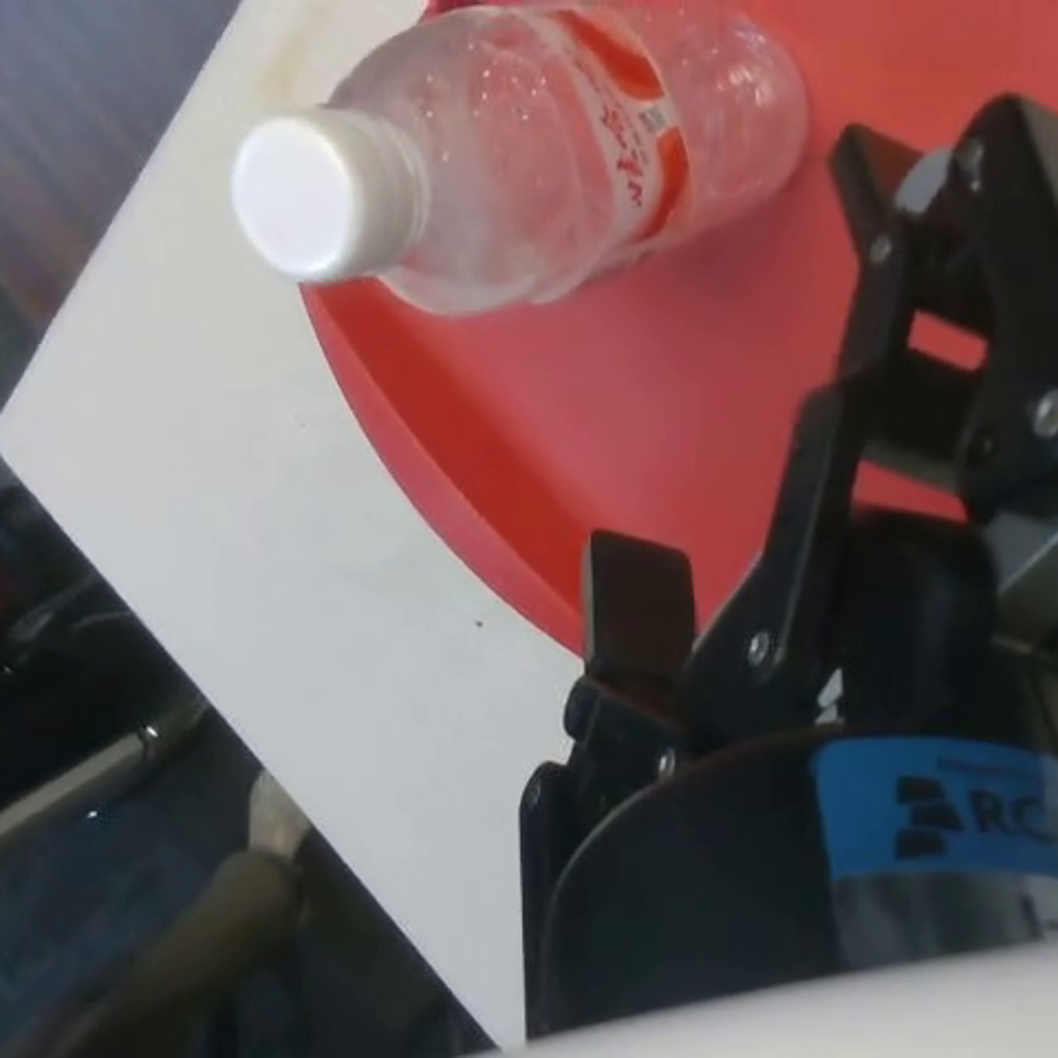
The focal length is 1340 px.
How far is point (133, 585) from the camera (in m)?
0.664
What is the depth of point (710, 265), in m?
0.468
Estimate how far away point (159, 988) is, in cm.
166.0
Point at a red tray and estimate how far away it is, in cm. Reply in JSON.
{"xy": [527, 435], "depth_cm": 52.6}
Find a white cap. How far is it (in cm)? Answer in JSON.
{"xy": [327, 181], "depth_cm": 25.1}
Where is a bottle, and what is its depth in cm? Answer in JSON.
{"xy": [512, 153], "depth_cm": 28.3}
